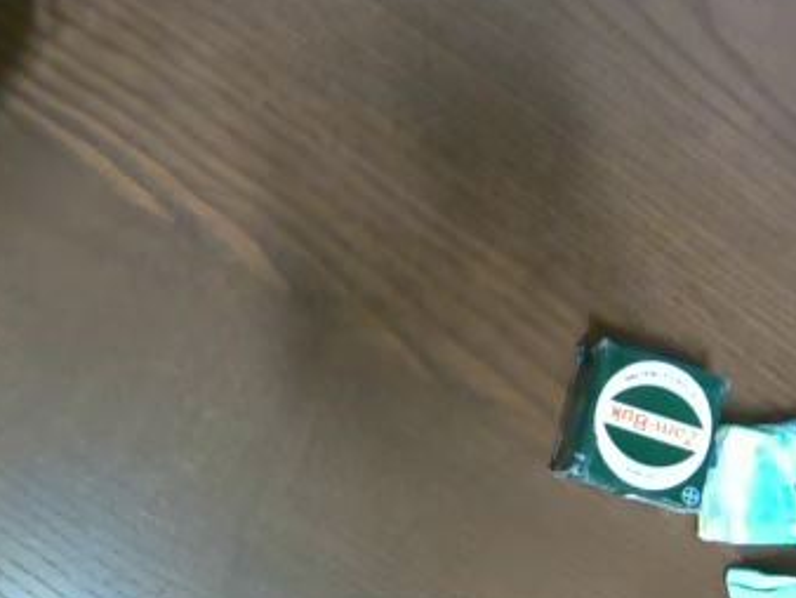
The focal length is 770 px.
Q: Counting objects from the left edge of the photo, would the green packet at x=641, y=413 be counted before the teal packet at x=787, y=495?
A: yes
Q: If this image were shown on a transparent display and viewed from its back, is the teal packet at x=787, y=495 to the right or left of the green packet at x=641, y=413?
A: left
